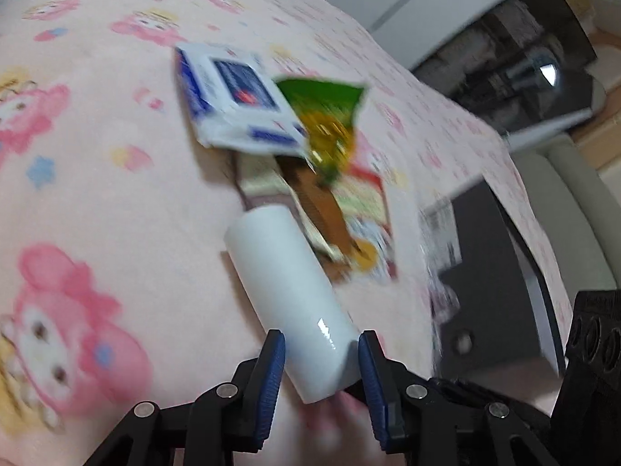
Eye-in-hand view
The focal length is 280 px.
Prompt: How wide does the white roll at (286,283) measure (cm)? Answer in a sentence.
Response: To grasp the white roll at (286,283), the gripper must open about 4.1 cm.

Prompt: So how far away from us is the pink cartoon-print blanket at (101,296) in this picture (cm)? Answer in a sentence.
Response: Measured from the camera, the pink cartoon-print blanket at (101,296) is 9.9 cm away.

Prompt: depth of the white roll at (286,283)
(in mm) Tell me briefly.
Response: The white roll at (286,283) sits 135 mm from the camera.

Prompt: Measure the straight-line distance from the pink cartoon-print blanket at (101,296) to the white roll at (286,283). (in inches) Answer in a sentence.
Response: Between the pink cartoon-print blanket at (101,296) and the white roll at (286,283), the distance is 3.6 in.

